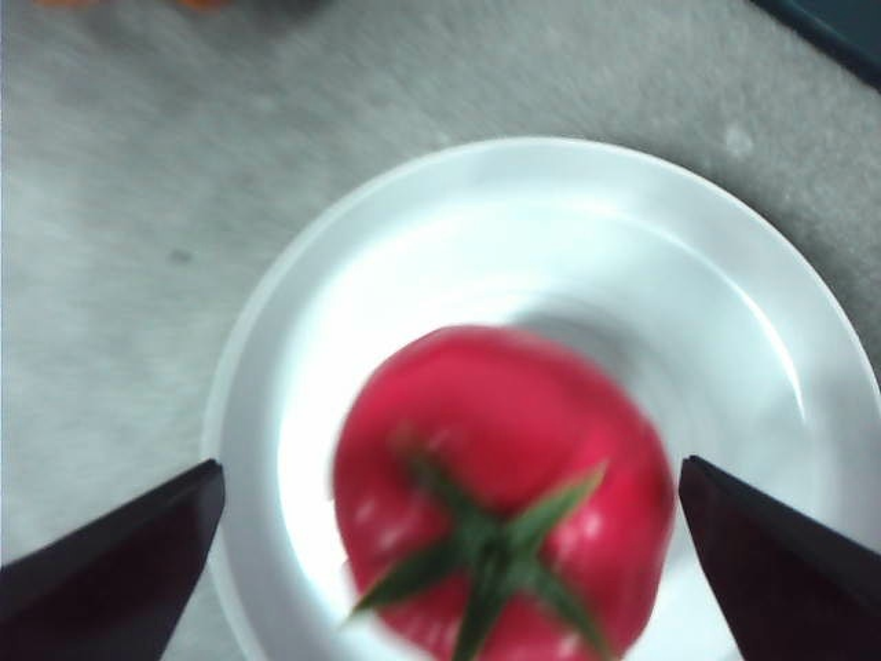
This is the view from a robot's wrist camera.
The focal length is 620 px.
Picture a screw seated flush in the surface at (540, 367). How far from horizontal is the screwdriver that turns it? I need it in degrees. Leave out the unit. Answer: 39
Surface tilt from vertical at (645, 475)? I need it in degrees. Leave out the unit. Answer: 37
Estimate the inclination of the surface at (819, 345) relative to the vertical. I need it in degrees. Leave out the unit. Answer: 51
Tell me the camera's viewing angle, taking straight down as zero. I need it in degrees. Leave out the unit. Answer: 17
